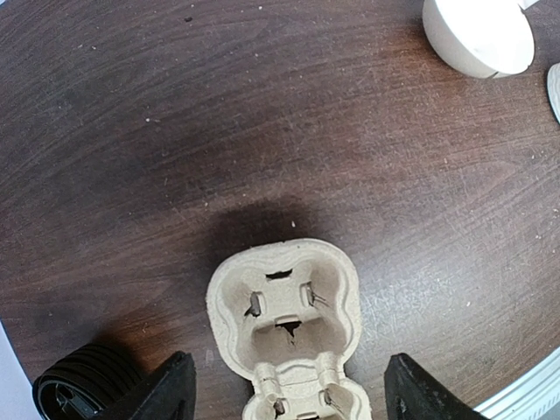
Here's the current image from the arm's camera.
### At what distance from the camera does the surface at (80,193) appear? Don't use digits.
Twenty-two centimetres

### distance from the surface at (80,193) to the surface at (105,248)? Don't use digits.
Six centimetres

### Which lies at the greater depth: the surface at (105,248) or the surface at (515,374)?
The surface at (515,374)

### Can you estimate how far the surface at (515,374) is from the surface at (504,291)? Don't use digits.
Thirteen centimetres

### Guess how far the surface at (504,291) is from the lens. Don't use digits.
Twenty-five centimetres

### Estimate the camera's range to the surface at (173,263). Don't use digits.
Twenty-three centimetres

